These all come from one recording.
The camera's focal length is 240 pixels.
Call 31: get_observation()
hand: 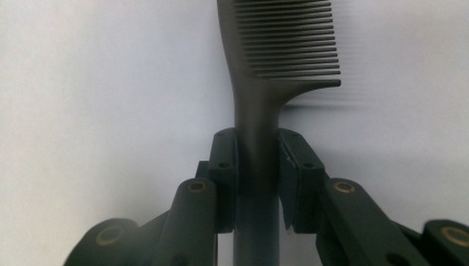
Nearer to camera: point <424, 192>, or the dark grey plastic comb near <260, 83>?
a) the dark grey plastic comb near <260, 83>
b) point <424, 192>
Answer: a) the dark grey plastic comb near <260, 83>
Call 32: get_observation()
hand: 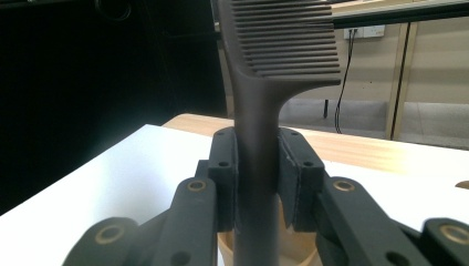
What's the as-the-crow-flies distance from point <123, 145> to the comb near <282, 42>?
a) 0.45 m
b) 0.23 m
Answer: a) 0.45 m
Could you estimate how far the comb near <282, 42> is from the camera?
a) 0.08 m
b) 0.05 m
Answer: a) 0.08 m
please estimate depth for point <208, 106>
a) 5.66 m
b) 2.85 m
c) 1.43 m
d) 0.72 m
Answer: c) 1.43 m
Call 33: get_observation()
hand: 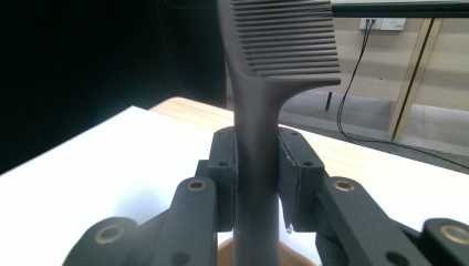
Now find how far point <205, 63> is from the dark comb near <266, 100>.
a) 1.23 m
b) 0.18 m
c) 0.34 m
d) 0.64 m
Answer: a) 1.23 m
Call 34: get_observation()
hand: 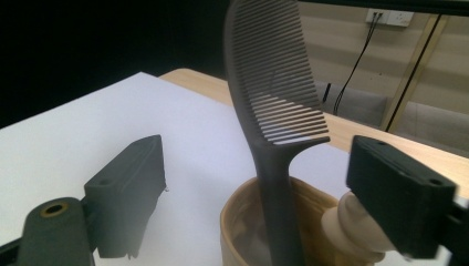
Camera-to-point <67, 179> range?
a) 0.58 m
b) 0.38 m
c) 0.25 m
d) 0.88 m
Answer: c) 0.25 m
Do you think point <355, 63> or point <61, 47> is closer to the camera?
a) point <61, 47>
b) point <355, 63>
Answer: a) point <61, 47>
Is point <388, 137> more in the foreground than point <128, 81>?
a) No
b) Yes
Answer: b) Yes
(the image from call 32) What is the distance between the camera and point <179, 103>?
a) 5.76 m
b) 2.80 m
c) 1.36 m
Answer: c) 1.36 m
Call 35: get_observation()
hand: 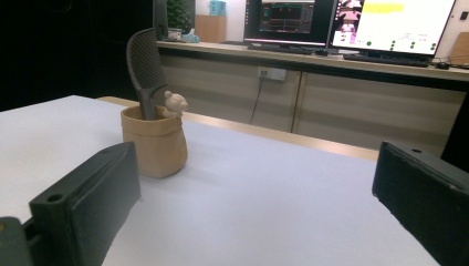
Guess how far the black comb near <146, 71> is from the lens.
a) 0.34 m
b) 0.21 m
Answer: a) 0.34 m
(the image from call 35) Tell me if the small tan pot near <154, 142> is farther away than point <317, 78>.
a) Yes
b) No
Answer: b) No
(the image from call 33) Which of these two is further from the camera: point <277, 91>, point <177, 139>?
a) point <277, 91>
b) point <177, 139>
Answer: b) point <177, 139>
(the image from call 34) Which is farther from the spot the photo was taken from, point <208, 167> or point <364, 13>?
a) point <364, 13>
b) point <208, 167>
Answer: a) point <364, 13>
